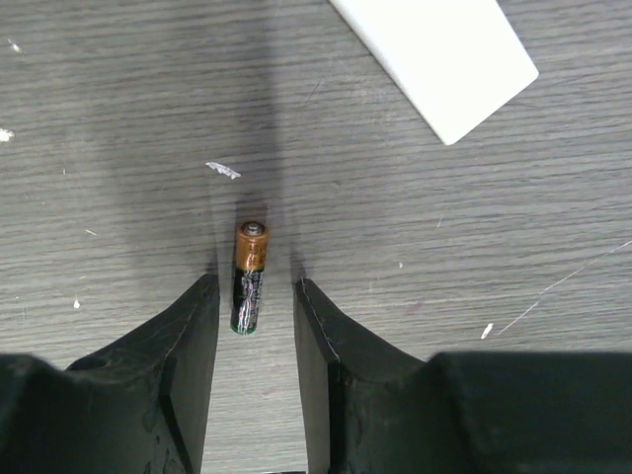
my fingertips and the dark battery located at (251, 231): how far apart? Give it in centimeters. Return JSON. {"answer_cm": 2.4}
